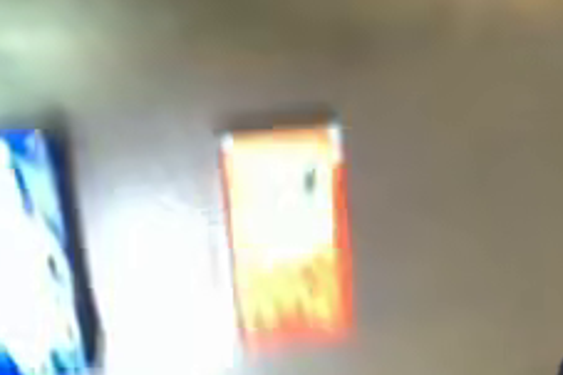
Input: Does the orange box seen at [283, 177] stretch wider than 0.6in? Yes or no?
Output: yes
